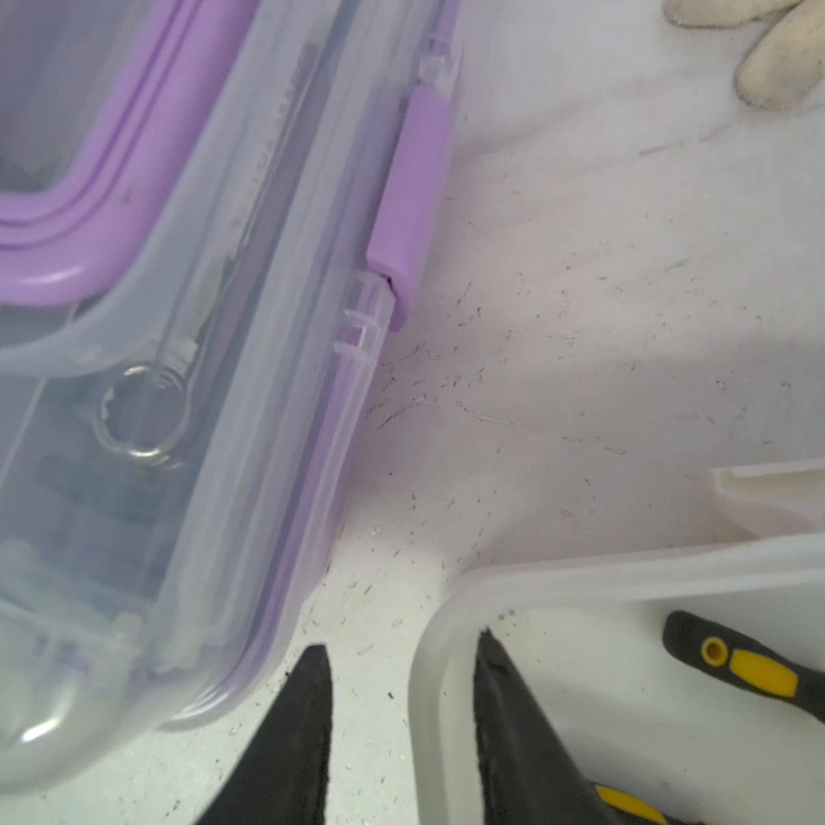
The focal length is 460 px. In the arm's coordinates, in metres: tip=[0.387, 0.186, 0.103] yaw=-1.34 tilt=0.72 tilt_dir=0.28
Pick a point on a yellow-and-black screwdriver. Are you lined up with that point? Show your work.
Yellow-and-black screwdriver: pixel (768, 685)
Spot straight below the gripper: (411, 606)
Error right in the picture ≈ 0.117 m
Error up in the picture ≈ -0.018 m
Picture right, in the arm's axes = (cos(yaw), sin(yaw)) = (cos(-1.34), sin(-1.34)) = (0.229, -0.973)
Picture up, in the arm's axes = (-sin(yaw), cos(yaw)) = (0.973, 0.229)
Move = error right * picture right + error up * picture up = 0.117 * (0.229, -0.973) + (-0.018) * (0.973, 0.229) = (0.009, -0.118) m
Goal = tip + move = (0.387, 0.186) + (0.009, -0.118) = (0.396, 0.068) m
Length of the move = sqrt(0.009^2 + (-0.118)^2) = 0.118 m
Lined up (within 0.02 m)? 0.118 >= 0.02, so no
